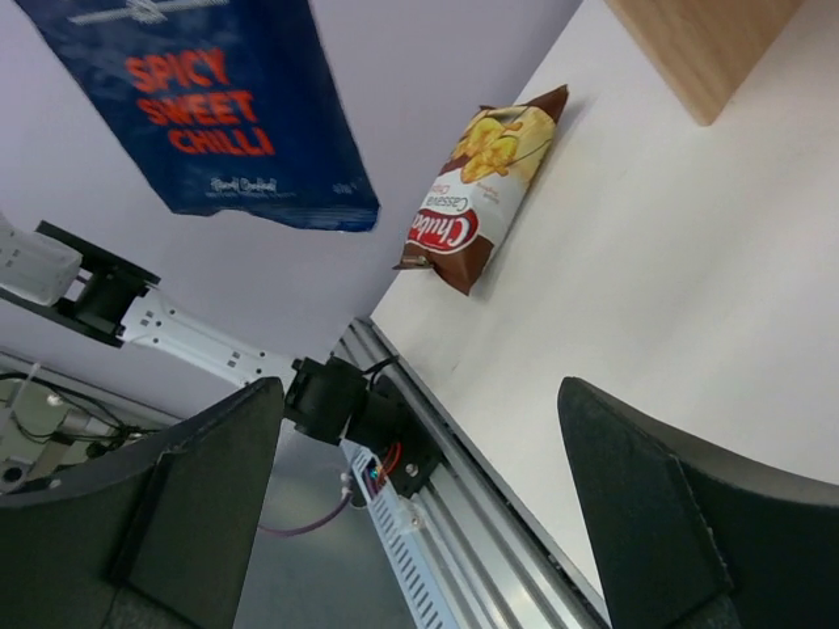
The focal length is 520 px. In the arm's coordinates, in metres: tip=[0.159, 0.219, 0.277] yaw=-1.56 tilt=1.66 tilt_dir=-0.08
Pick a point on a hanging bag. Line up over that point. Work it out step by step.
Hanging bag: at (210, 105)
Where the gripper would land: (798, 600)
Offset right in the image ≈ -0.030 m
Offset up in the image ≈ 0.122 m
Image right, in the arm's axes = (cos(yaw), sin(yaw)) = (cos(-1.56), sin(-1.56)) = (0.011, -1.000)
Image up, in the arm's axes = (-sin(yaw), cos(yaw)) = (1.000, 0.011)
Move = offset right × image right + offset up × image up = -0.030 × (0.011, -1.000) + 0.122 × (1.000, 0.011) = (0.122, 0.031) m
Goal = tip + move = (0.159, 0.219) + (0.122, 0.031) = (0.281, 0.250) m
Length of the move = √(0.122² + 0.031²) = 0.126 m
Lined up already (within 0.02 m)? 0.126 ≥ 0.02, so no
